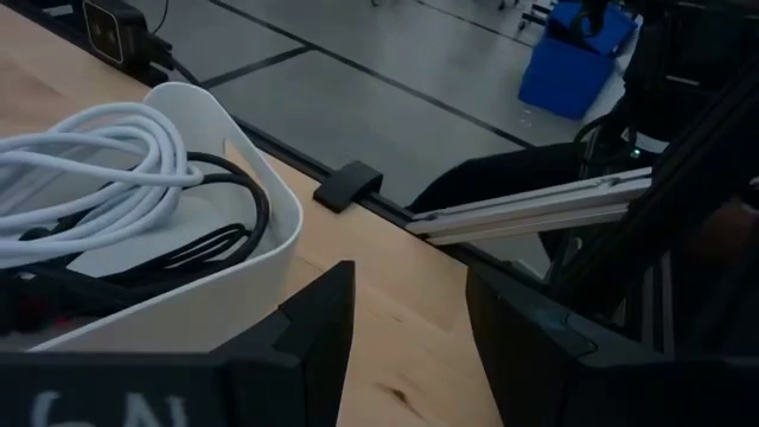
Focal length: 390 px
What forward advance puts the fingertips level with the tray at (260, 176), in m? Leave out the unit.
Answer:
0.091
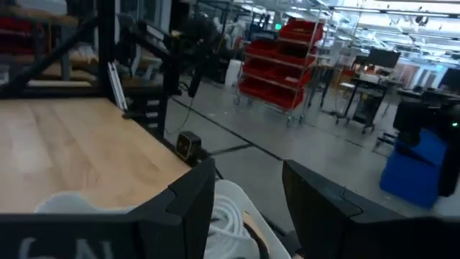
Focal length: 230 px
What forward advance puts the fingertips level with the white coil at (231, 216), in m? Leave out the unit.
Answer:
0.073
